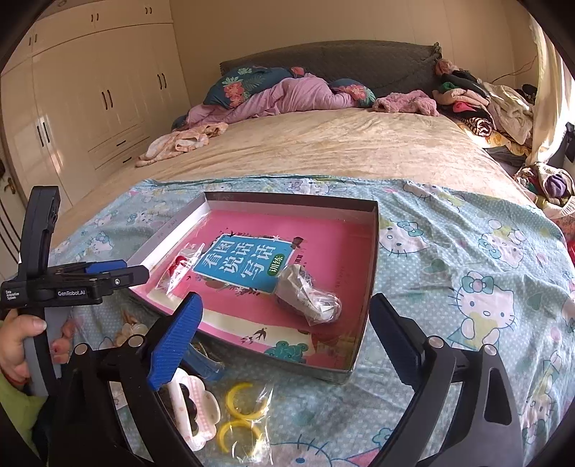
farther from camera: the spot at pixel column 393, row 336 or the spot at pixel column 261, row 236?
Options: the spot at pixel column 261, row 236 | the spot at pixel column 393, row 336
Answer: the spot at pixel column 261, row 236
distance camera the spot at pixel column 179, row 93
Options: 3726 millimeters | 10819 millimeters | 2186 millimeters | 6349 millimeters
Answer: 2186 millimeters
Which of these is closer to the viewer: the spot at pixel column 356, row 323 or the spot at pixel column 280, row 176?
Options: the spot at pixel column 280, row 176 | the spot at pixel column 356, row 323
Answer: the spot at pixel column 356, row 323
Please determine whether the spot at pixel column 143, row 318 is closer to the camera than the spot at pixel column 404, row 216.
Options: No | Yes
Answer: Yes
